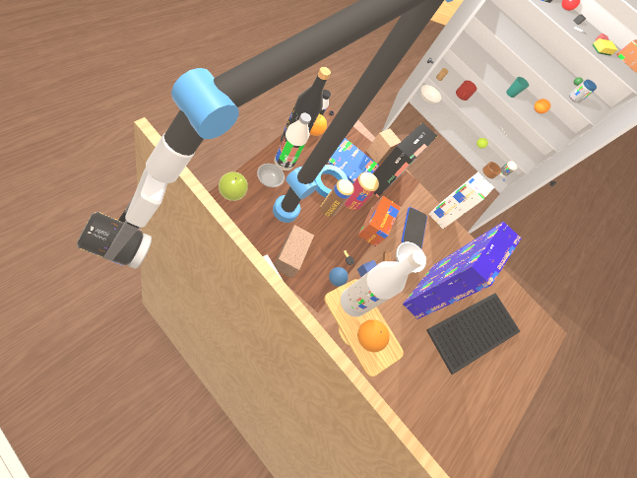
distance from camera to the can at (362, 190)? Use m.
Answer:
around 1.17 m
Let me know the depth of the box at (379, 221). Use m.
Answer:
around 1.19 m
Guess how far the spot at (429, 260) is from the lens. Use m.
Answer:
around 1.29 m
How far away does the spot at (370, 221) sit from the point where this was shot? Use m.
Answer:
around 1.18 m
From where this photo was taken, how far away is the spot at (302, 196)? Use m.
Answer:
around 1.04 m
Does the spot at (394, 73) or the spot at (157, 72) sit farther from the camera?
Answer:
the spot at (394, 73)
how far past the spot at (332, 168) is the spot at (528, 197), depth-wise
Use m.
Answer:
around 1.31 m
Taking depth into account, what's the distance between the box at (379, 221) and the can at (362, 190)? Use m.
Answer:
around 0.10 m
